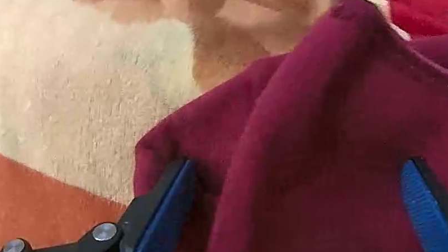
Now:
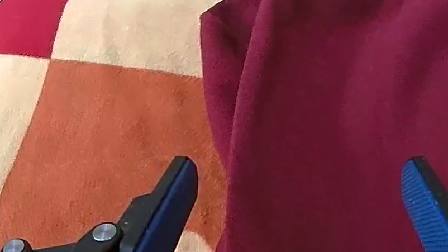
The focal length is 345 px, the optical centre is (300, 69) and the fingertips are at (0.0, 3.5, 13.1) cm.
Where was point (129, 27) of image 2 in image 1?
[31, 103]
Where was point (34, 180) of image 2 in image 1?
out of view
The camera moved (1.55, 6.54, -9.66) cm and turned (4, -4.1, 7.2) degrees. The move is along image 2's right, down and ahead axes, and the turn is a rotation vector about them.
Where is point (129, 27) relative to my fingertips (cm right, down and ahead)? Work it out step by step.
Match in image 1: (31, 103)
Lens distortion: too large to triangulate
Estimated depth ≈ 21.9 cm
Right of the camera ≈ -12.0 cm
Down from the camera ≈ -3.0 cm
From the fingertips = (right, down, depth) − fingertips = (-12.0, -3.0, 21.9) − (0.0, 3.5, 13.1) = (-12.0, -6.5, 8.8) cm
If I closed now, would that point be between the fingertips? no
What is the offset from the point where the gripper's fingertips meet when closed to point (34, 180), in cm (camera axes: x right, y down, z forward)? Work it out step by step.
Match in image 1: out of view, so can't triangulate
Estimated depth ≈ 15.8 cm
Right of the camera ≈ -16.6 cm
Down from the camera ≈ 6.9 cm
From the fingertips = (right, down, depth) − fingertips = (-16.6, 6.9, 15.8) − (0.0, 3.5, 13.1) = (-16.6, 3.4, 2.7) cm
If I closed now, would that point be between the fingertips? no
